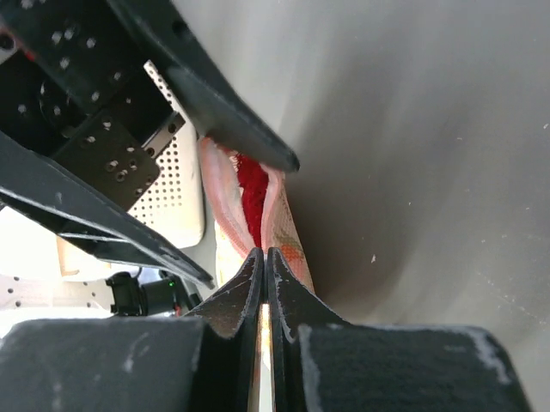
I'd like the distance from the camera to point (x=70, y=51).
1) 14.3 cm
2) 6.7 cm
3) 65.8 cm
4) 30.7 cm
1

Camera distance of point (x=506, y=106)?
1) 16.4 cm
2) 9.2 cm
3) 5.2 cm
1

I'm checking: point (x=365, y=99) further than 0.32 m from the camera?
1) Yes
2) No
2

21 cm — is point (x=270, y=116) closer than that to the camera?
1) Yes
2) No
2

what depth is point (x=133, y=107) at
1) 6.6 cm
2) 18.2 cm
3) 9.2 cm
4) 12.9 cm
2

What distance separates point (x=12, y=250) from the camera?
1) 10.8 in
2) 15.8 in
2

